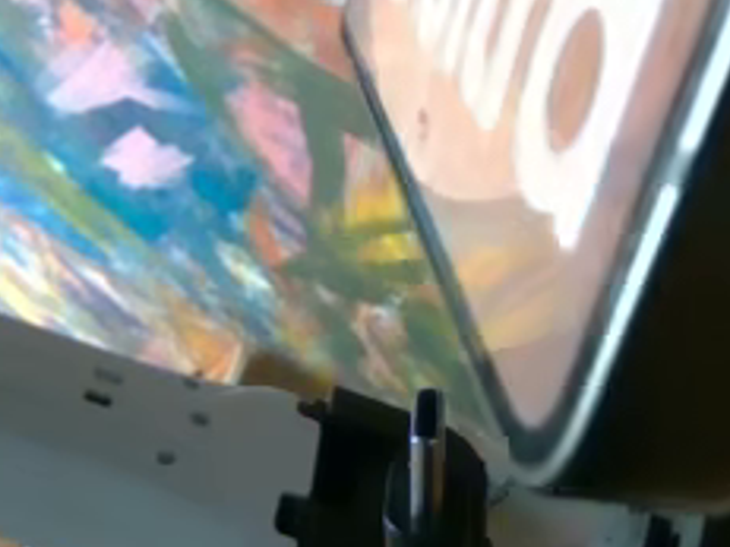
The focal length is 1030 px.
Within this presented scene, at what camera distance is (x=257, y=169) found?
121.2cm

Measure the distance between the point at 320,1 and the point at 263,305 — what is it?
602 millimetres

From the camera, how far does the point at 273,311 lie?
148.1cm

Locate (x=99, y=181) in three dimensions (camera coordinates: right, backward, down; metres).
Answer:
(-0.346, -1.369, -0.119)

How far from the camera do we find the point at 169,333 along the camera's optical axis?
1669 millimetres

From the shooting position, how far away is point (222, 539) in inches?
11.21

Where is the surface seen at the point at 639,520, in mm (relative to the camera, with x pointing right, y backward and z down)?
(106, -385, 95)

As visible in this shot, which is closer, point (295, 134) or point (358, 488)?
point (358, 488)

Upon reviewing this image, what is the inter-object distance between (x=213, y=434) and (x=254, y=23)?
30.54 inches

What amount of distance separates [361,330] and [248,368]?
0.894 feet

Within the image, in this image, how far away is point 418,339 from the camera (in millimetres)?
1400

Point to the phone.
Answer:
(725,191)

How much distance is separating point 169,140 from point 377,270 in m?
0.297

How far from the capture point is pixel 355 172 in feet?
3.766

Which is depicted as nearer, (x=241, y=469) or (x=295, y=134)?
(x=241, y=469)

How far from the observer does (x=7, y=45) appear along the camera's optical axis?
1.193 meters

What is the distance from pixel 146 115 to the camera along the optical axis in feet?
3.967
